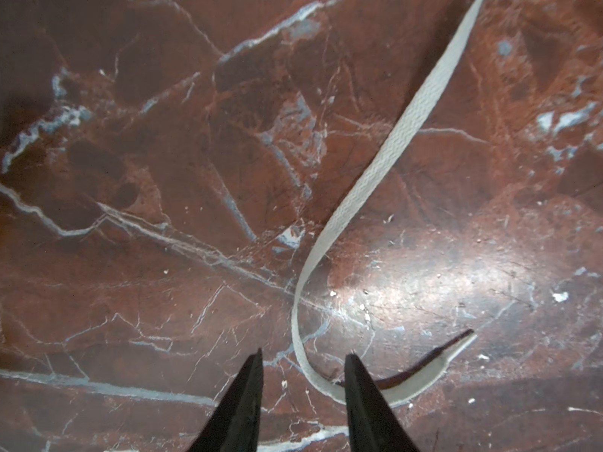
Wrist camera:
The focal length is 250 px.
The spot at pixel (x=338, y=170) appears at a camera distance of 10.8 cm.
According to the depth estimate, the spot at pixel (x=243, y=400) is 7.1 cm from the camera.
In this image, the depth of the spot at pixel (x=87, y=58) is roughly 10.4 cm.
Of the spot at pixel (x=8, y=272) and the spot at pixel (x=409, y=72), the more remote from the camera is the spot at pixel (x=8, y=272).
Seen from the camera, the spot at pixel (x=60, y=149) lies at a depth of 11.5 cm.
